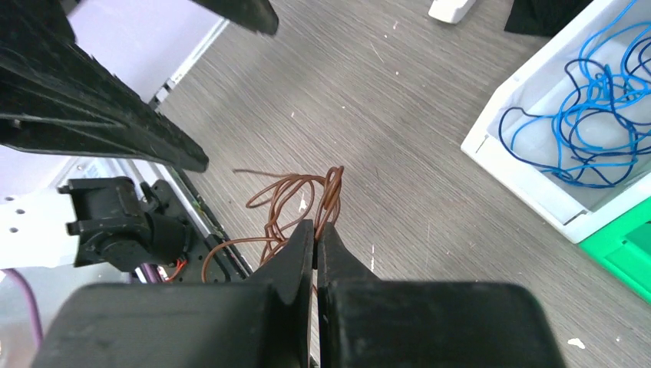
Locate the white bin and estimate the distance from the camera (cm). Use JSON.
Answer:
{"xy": [522, 184], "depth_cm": 27.4}

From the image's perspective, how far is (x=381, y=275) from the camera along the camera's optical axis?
0.336 m

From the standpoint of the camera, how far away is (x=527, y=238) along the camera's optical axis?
0.965 feet

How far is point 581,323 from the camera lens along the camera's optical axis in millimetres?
265

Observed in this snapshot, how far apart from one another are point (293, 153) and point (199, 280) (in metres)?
0.197

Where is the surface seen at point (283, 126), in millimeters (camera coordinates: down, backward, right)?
(-80, -431, -49)

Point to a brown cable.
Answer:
(332,191)

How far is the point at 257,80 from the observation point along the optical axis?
470 millimetres

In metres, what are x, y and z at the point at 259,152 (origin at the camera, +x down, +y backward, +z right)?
(-0.047, -0.437, -0.081)

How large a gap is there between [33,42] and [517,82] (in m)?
0.292

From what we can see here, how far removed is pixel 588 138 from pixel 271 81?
364 millimetres

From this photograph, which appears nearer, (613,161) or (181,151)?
(181,151)

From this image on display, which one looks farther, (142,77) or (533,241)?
(142,77)

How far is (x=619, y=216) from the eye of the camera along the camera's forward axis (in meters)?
0.225

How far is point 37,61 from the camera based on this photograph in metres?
0.097

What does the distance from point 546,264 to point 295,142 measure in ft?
0.952

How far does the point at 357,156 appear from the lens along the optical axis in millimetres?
379

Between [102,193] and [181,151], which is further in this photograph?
[102,193]

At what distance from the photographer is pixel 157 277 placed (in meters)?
0.453
